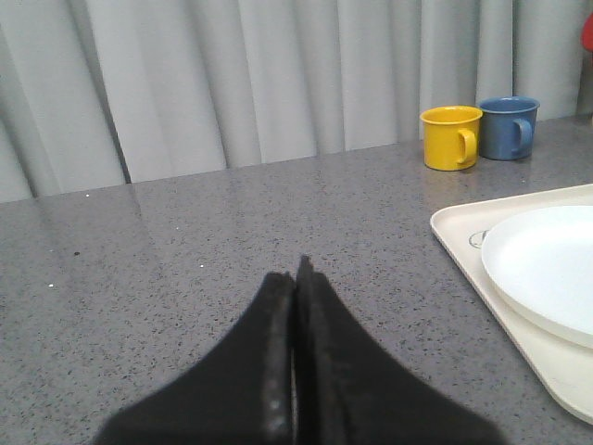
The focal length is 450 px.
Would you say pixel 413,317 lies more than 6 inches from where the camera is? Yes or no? yes
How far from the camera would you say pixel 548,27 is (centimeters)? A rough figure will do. 67 centimeters
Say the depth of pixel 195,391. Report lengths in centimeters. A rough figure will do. 6 centimeters
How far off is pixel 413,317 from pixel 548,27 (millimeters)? 543 millimeters
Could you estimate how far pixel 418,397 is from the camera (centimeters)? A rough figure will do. 6 centimeters
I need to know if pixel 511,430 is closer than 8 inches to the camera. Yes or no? no
